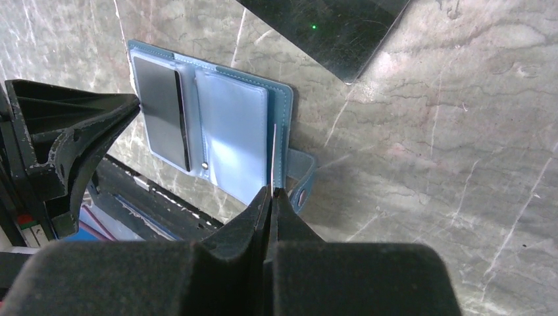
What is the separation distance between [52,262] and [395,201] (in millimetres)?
154

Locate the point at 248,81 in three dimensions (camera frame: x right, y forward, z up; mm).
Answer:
(-22, 175, 46)

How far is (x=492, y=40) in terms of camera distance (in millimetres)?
105

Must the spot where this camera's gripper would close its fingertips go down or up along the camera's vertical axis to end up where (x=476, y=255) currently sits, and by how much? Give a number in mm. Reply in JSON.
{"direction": "down", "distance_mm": 32}

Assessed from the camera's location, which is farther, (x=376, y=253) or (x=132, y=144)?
(x=132, y=144)

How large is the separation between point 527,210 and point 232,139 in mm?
166

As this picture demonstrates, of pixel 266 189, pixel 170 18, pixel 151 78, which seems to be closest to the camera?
pixel 266 189

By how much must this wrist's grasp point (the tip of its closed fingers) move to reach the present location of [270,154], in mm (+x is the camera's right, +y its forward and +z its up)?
(-3, 40, 20)

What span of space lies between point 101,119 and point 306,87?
145mm

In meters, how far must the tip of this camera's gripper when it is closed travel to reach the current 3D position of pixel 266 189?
0.013

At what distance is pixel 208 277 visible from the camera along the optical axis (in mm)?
39

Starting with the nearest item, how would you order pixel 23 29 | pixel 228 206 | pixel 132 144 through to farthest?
pixel 228 206, pixel 132 144, pixel 23 29

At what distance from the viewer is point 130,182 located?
35.5 centimetres

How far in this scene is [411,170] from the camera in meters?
0.145

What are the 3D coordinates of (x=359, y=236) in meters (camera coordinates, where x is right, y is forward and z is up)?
(0.048, 0.183, -0.051)

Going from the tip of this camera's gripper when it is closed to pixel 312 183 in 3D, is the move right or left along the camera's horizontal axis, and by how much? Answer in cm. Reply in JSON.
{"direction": "right", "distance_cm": 2.4}

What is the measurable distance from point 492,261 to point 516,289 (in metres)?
0.018

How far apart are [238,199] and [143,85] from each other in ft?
0.389

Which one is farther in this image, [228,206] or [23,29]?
[23,29]

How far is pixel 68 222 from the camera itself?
6.38 inches

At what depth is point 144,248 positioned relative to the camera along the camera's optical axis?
0.107ft

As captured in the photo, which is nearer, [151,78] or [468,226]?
[468,226]

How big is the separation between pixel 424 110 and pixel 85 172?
208mm

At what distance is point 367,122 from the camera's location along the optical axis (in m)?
0.147

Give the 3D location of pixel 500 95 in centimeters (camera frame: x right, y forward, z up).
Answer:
(8.5, 11.1, 2.4)

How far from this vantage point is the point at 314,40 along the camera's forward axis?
0.138 m

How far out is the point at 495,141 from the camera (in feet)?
0.388
